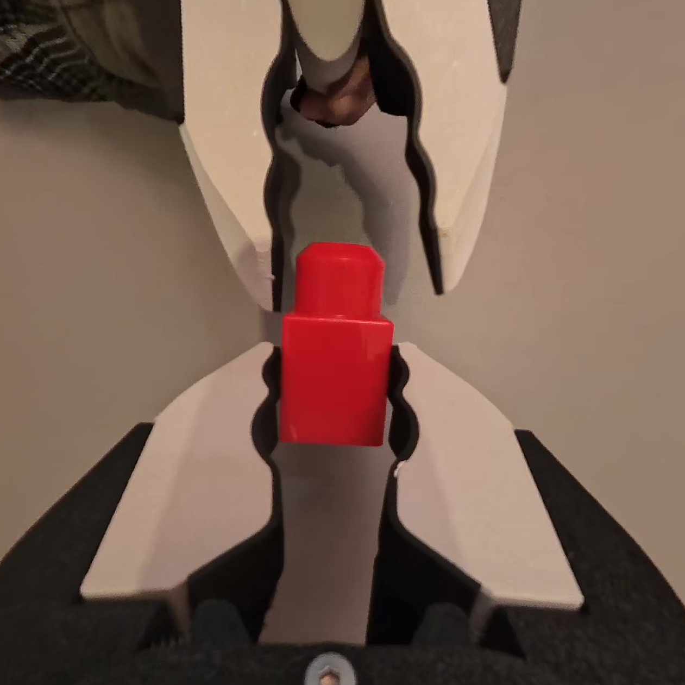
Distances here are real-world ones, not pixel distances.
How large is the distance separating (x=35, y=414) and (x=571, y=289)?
0.294 meters

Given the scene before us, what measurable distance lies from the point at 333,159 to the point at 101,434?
0.644ft

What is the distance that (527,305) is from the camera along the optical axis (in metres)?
0.239

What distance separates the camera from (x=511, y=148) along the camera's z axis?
0.845 ft

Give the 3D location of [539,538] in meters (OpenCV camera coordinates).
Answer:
(0.031, 0.032, 0.068)

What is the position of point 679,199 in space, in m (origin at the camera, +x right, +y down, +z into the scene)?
(0.184, -0.076, 0.250)

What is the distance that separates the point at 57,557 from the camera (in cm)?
6.3

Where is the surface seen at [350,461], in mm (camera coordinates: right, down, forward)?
(4, 62, 222)

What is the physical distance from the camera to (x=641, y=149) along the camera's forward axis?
25.7 centimetres

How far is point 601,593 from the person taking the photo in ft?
0.198

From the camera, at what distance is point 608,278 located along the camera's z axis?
241mm

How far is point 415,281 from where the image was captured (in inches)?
9.52

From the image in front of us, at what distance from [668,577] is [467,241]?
0.677 ft

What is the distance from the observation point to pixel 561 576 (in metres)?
0.063

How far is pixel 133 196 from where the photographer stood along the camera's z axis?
0.252 m

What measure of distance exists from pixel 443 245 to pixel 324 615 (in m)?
0.184
